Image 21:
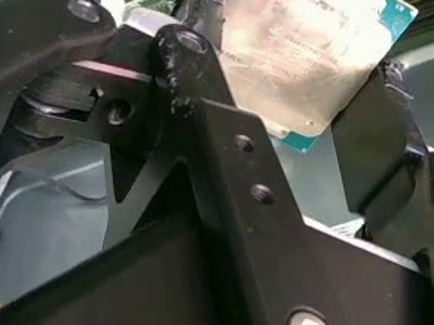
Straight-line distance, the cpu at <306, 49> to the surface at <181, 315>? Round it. 4in.
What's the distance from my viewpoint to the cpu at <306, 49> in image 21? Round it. 6in.
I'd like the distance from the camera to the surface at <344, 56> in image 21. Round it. 6in.
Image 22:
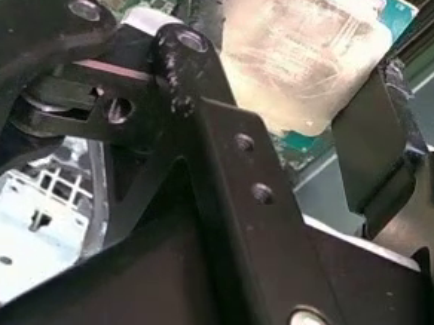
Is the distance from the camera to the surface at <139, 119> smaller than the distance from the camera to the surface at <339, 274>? Nope.
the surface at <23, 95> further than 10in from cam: Nope.
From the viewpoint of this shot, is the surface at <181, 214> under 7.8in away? Yep.
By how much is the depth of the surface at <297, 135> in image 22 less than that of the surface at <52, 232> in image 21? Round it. 7in.
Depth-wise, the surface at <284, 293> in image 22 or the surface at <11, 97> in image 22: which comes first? The surface at <284, 293> in image 22.
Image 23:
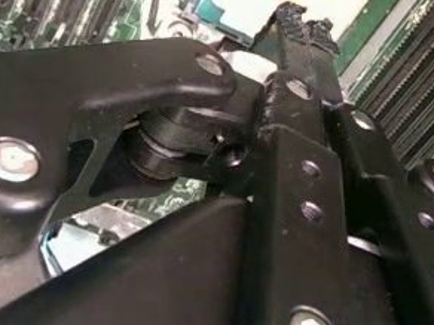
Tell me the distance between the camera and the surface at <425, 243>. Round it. 4in.
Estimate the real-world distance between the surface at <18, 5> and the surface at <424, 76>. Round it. 5in.
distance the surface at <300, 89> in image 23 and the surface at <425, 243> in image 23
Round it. 2in.
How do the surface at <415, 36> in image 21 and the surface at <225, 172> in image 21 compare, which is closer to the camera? The surface at <225, 172> in image 21.
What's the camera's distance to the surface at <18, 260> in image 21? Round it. 13in.
